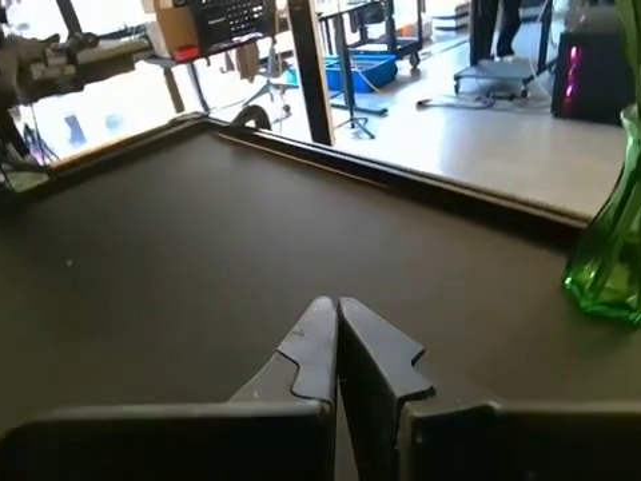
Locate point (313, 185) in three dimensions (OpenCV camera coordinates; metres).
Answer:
(-0.010, -0.068, 0.533)

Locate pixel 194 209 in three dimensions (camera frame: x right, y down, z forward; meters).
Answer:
(-0.157, -0.039, 0.530)

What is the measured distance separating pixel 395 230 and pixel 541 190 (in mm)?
1916

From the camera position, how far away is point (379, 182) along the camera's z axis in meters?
0.501

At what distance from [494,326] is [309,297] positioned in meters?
0.140

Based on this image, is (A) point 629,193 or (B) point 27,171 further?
(B) point 27,171

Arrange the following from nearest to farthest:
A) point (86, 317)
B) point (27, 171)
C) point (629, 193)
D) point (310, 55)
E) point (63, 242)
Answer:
1. point (629, 193)
2. point (86, 317)
3. point (63, 242)
4. point (27, 171)
5. point (310, 55)

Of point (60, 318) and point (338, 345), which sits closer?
point (338, 345)

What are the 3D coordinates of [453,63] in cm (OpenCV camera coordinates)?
(123.7, -165.5, 408.7)

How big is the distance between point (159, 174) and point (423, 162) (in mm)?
2075

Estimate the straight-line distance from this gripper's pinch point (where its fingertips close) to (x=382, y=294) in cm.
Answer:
24.0

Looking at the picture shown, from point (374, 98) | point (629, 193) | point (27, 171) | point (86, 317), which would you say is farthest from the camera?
point (374, 98)

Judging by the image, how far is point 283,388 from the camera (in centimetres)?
6.2

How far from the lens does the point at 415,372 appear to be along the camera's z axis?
6.8cm

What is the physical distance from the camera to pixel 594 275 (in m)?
0.291

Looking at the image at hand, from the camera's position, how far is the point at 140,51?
106.8cm

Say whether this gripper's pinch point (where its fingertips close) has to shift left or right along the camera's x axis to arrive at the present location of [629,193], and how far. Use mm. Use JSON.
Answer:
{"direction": "right", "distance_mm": 176}

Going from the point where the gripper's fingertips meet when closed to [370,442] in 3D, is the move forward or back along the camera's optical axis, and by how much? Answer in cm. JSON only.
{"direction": "back", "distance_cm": 3.4}

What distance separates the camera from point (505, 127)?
2.725m

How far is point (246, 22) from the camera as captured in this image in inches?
92.77

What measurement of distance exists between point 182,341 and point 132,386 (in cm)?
4.8

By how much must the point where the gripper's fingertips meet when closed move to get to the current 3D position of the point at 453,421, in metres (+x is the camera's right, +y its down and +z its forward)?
(0.008, 0.001, -0.062)

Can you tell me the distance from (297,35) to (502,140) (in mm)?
1343

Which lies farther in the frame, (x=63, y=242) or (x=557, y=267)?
(x=63, y=242)

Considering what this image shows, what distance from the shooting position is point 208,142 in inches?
29.47

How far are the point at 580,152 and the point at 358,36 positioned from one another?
8.347 ft

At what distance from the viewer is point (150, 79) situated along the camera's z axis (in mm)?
3014
